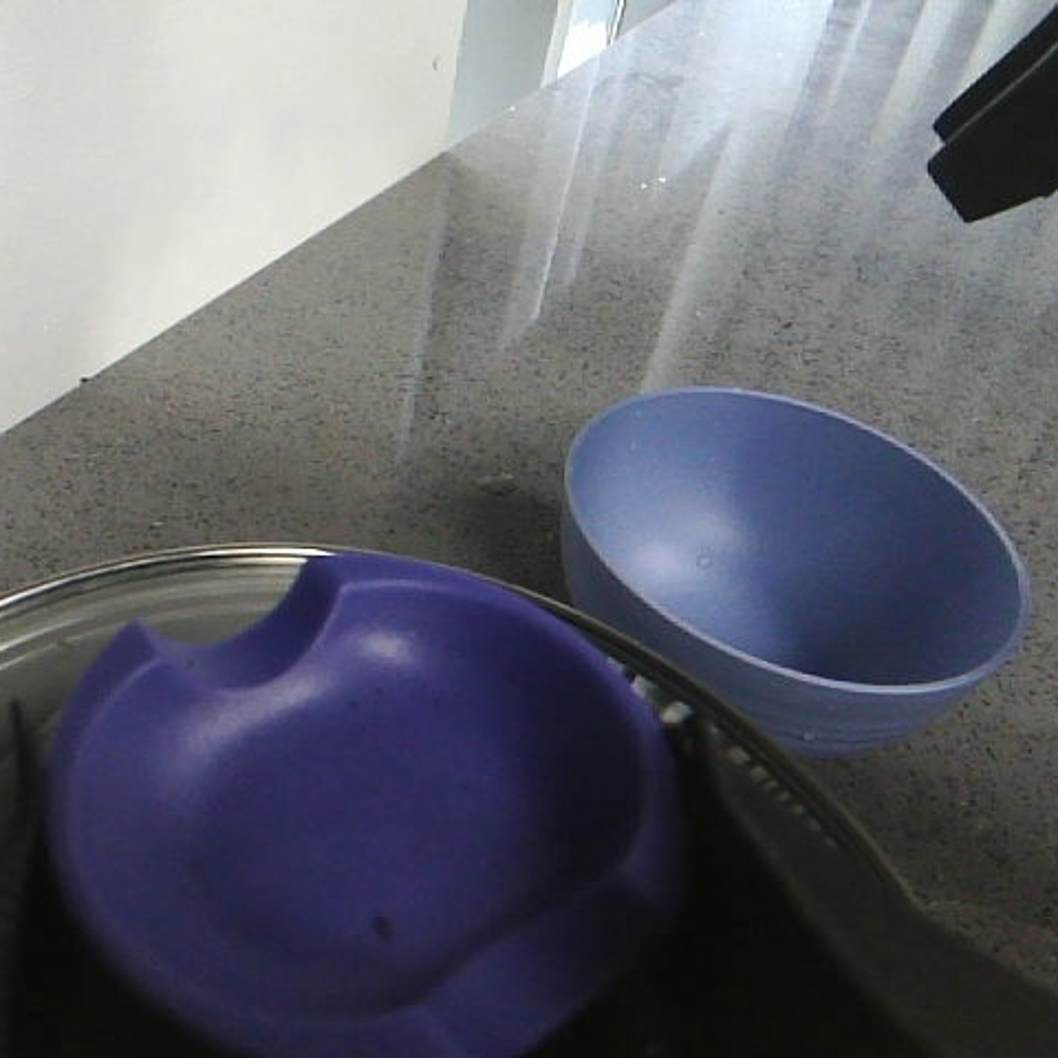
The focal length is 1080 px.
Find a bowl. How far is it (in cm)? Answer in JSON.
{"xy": [796, 563], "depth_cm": 41.6}
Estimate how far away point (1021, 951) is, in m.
0.318
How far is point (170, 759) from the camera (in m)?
0.105
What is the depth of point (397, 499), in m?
0.440
